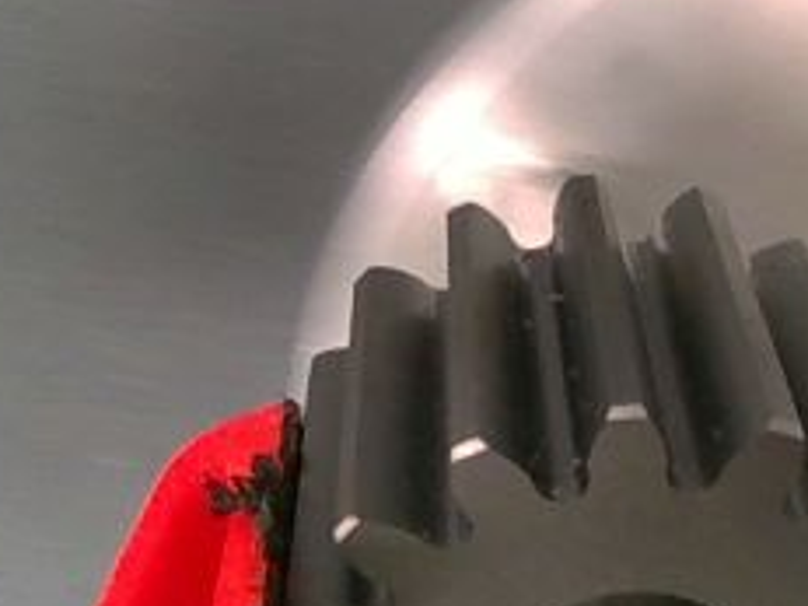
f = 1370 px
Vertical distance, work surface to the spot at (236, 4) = 0 mm
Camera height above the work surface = 117 mm
